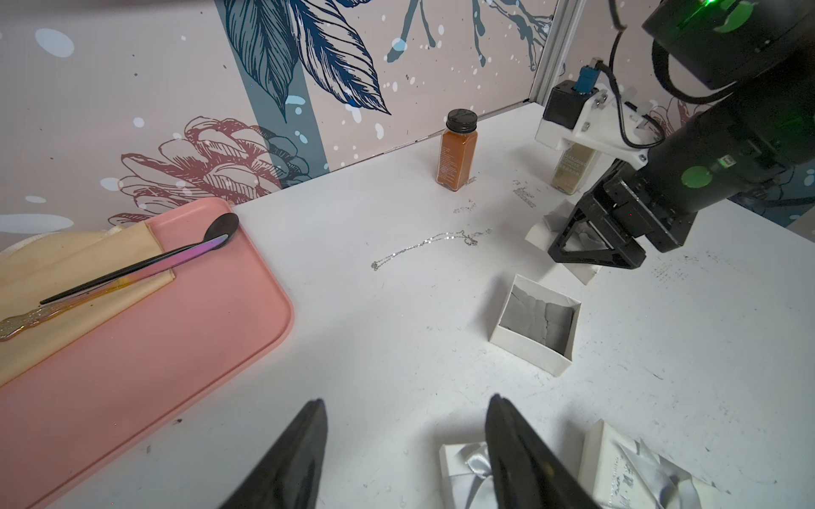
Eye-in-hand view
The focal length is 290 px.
Operator: How big is the gap between the gripper tips and the black spoon? No need to be exact. Answer in a sentence.
Robot: From the fingertips, the distance to the black spoon comes to 379 millimeters.
Operator: In this wrist-cam shot, is the bow-topped box at (626, 476) on the left or the right side of the fingers? Answer in a sentence.
Robot: Measured against the claw, the bow-topped box at (626, 476) lies right.
Operator: Say the move that gets the fingers lined up with the amber jar at (459, 136). No need to be exact. Answer in a sentence.
Robot: Centering the claw on the amber jar at (459, 136) means moving it 77 millimeters right and 38 millimeters up.
Operator: By how much should the gripper move forward to bring its tips level with the bow-topped box at (626, 476)? No need to be exact. Answer in a sentence.
Robot: The fingertips would draw even with the bow-topped box at (626, 476) after a forward move of 50 millimeters.
Operator: how much further forward from fingertips to the amber jar at (459, 136)
No need to be exact. Answer in a sentence.
Robot: The forward distance from the fingertips along the approach axis to the amber jar at (459, 136) is 365 millimeters.
